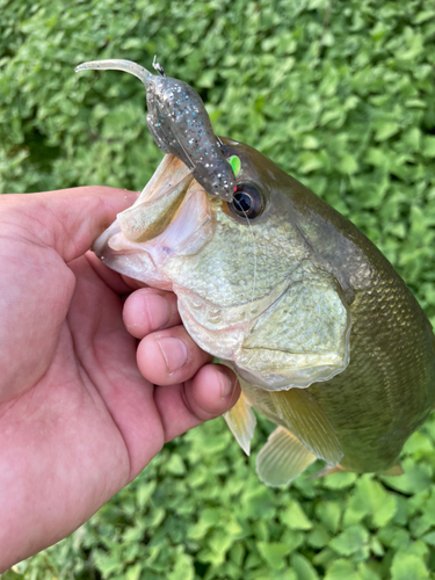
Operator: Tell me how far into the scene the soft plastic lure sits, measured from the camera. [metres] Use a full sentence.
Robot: Relative to the camera, the soft plastic lure sits at a depth of 0.162 m.
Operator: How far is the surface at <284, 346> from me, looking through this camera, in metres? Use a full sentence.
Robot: The distance between the lens and the surface at <284, 346> is 0.185 m.
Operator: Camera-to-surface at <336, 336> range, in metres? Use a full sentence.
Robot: The camera sees the surface at <336, 336> at a depth of 0.185 m.
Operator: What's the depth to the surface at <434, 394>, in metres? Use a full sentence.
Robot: The distance between the camera and the surface at <434, 394> comes out to 0.225 m.
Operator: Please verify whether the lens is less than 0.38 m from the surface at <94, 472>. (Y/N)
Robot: Y
